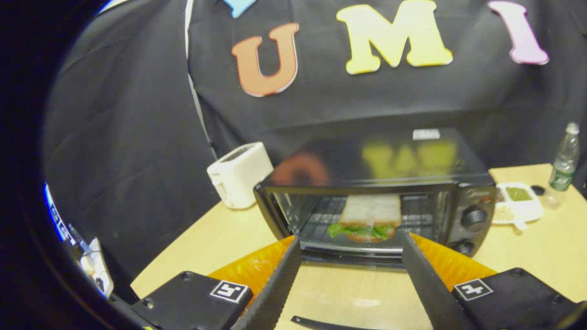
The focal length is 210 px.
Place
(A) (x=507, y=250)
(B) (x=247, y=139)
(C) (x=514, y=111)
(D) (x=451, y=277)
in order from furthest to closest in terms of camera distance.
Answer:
1. (B) (x=247, y=139)
2. (C) (x=514, y=111)
3. (A) (x=507, y=250)
4. (D) (x=451, y=277)

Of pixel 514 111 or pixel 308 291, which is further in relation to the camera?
pixel 514 111

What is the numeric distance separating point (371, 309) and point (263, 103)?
0.791 meters

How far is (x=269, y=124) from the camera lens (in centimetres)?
80.2

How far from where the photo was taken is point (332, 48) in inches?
22.83

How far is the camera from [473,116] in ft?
1.481

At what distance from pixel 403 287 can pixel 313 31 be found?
81.2 cm

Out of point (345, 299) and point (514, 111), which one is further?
point (514, 111)

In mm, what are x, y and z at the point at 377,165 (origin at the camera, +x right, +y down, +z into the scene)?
(117, 0, 273)

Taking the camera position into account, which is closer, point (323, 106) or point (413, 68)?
point (413, 68)

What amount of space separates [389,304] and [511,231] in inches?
11.81

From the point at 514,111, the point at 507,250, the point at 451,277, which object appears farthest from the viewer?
the point at 514,111

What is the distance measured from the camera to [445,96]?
1.573 ft

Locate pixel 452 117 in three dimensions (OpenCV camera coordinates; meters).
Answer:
(0.485, -0.170, 0.493)

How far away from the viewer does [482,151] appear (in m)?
0.473

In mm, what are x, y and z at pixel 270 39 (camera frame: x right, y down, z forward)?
(-121, -529, 656)

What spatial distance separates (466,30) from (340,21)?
426 millimetres

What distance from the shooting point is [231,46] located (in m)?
0.740

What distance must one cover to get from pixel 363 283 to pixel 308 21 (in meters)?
0.837

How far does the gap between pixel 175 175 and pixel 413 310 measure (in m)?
0.948

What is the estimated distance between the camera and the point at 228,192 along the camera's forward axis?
607 millimetres

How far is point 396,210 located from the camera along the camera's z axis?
0.344 metres

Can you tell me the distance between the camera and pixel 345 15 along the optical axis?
0.507 metres
